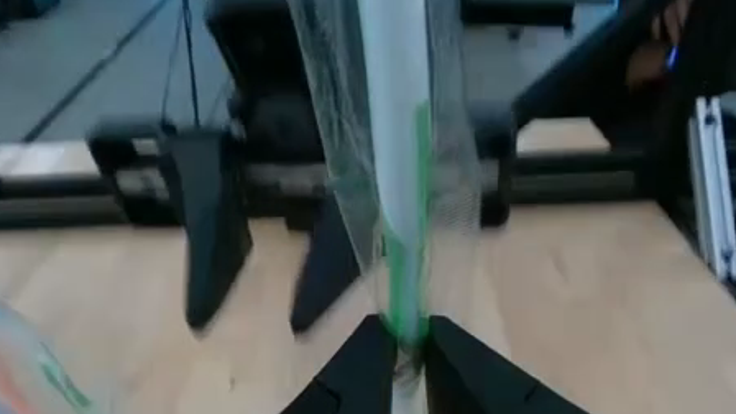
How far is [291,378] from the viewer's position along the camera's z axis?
36.6cm

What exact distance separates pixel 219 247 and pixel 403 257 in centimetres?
10.4

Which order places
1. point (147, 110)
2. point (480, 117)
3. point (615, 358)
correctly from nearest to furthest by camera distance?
point (480, 117) → point (615, 358) → point (147, 110)

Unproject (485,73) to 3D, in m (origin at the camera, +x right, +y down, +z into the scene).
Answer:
(0.630, -0.715, 2.924)

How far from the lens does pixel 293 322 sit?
0.165 meters

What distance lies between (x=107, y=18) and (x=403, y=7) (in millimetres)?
4547

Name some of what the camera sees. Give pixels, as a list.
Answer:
- clear-wrapped green toothbrush [395,138]

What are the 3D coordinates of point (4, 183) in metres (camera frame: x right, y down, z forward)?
(-0.385, -0.025, 0.554)

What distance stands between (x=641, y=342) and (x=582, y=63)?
0.228m

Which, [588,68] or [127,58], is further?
[127,58]

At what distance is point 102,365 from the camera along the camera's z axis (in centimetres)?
37.9

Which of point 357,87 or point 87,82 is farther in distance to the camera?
point 87,82

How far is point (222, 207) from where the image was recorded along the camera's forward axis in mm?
203

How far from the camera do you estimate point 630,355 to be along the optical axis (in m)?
0.374

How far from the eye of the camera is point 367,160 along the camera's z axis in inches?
4.03

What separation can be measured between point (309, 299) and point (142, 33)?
157.69 inches

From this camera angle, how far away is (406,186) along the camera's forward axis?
0.102 m

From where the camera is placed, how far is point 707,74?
45.3 centimetres
